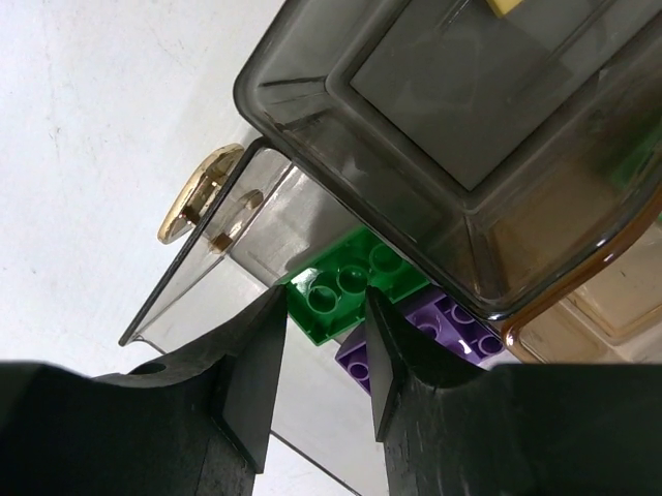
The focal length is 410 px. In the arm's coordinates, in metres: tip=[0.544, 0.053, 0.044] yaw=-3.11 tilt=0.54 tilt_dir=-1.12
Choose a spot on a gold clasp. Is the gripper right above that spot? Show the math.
Gold clasp: at (197, 191)
Going straight down, the gripper lands at: (326, 293)
Gap right in the picture: about -0.031 m
Gap up in the picture: about 0.043 m
Picture right, in the arm's axes = (cos(yaw), sin(yaw)) = (cos(-3.11), sin(-3.11)) = (-1.000, -0.032)
Picture up, in the arm's axes = (-sin(yaw), cos(yaw)) = (0.032, -1.000)
Move = gap right * picture right + gap up * picture up = -0.031 * (-1.000, -0.032) + 0.043 * (0.032, -1.000) = (0.032, -0.042) m
Goal = tip + move = (0.544, 0.053) + (0.032, -0.042) = (0.576, 0.011) m
Length of the move = sqrt(0.032^2 + (-0.042)^2) = 0.053 m
Lined up (within 0.02 m)? 0.053 >= 0.02, so no
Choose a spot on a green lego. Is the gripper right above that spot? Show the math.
Green lego: at (347, 279)
Going straight down, the gripper lands at: (326, 293)
Gap right in the picture: about 0.007 m
Gap up in the picture: about 0.005 m
Picture right, in the arm's axes = (cos(yaw), sin(yaw)) = (cos(-3.11), sin(-3.11)) = (-1.000, -0.032)
Picture up, in the arm's axes = (-sin(yaw), cos(yaw)) = (0.032, -1.000)
Move = gap right * picture right + gap up * picture up = 0.007 * (-1.000, -0.032) + 0.005 * (0.032, -1.000) = (-0.007, -0.005) m
Goal = tip + move = (0.544, 0.053) + (-0.007, -0.005) = (0.537, 0.048) m
Length of the move = sqrt((-0.007)^2 + (-0.005)^2) = 0.009 m
Lined up (within 0.02 m)? 0.009 < 0.02, so yes
